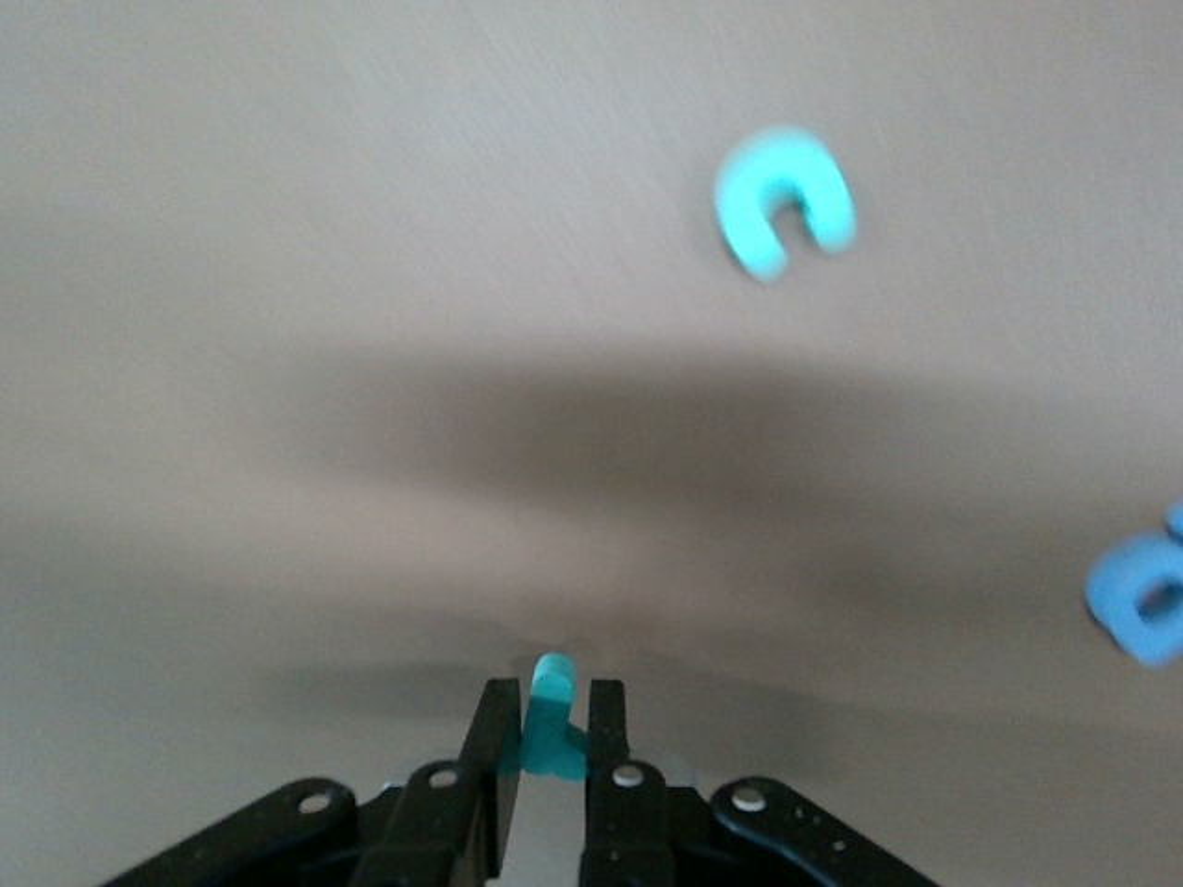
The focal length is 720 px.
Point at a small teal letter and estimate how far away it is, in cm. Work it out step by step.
Location: (549, 710)
Edge pixels: (553, 653), (553, 777)
Apparent span = 777 - 653 = 124 px
Real span ≈ 2.5 cm
Depth = focal length * real span / apparent span = 720 * 2.5 / 124 = 14.5 cm
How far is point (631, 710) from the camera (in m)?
0.17
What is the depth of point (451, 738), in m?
0.18
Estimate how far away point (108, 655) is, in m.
0.18
